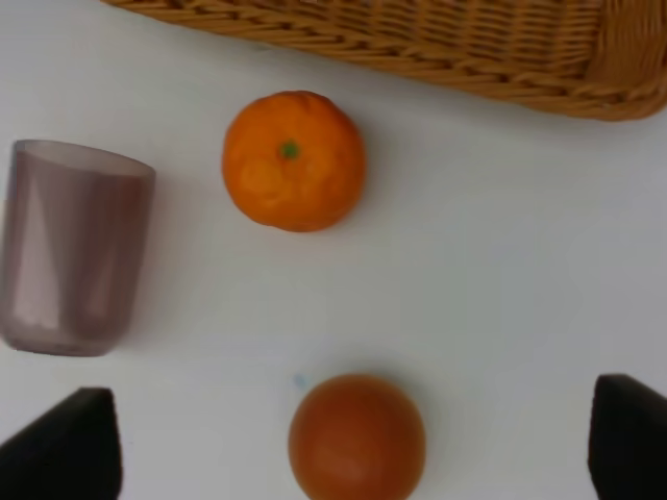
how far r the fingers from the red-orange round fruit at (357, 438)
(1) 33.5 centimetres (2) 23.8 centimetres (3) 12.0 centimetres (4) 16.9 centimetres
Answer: 4
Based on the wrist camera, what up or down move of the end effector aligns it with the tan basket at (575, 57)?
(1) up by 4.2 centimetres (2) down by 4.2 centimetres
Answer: 1
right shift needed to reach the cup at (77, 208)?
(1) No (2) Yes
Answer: 1
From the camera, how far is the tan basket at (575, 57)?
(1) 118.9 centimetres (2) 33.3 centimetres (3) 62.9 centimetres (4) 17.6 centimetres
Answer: 2
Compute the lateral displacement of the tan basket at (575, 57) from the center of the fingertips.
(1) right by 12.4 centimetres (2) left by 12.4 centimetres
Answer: 1
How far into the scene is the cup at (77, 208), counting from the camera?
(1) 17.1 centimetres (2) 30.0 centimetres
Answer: 2
